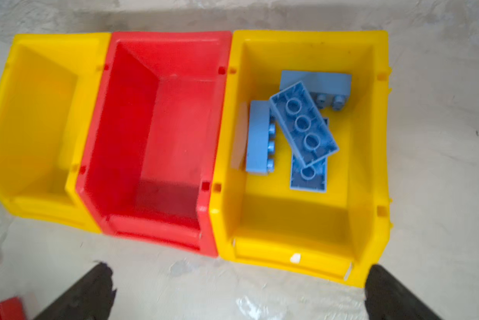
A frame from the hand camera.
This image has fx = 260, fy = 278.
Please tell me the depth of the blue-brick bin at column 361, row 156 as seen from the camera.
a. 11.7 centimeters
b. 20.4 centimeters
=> b
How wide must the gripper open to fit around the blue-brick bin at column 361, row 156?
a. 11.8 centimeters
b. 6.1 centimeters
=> a
